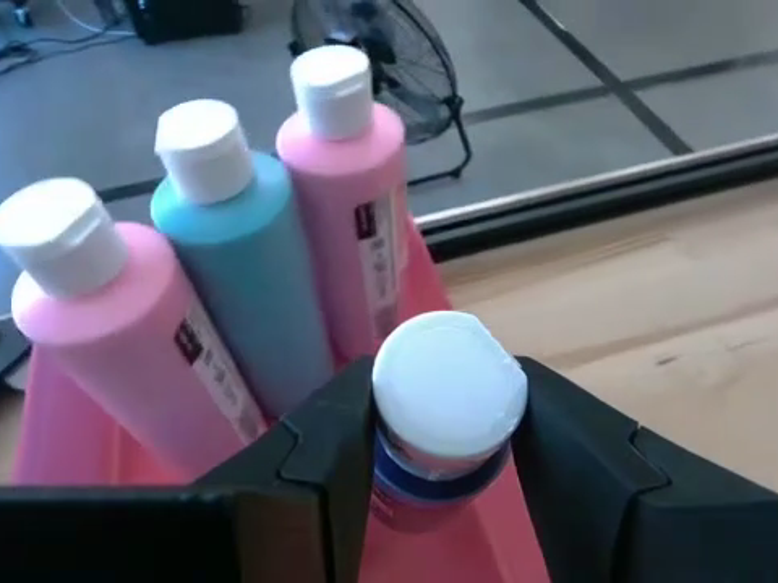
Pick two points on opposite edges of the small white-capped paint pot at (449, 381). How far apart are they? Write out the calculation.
True size ≈ 2.3 cm
Opposite edges: (379, 421), (517, 422)
Size in the image = √((517 - 379)² + (422 - 421)²) = 138 px
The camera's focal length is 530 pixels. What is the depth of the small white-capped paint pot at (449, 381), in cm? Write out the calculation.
Distance = focal length · true size / size in the image = 530 · 2.3 / 138 = 8.8 cm
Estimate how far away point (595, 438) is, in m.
0.070
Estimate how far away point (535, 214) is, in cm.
33.7
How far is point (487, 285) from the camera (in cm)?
32.3
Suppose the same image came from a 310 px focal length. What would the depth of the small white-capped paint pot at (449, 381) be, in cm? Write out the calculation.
Distance = focal length · true size / size in the image = 310 · 2.3 / 138 = 5.2 cm
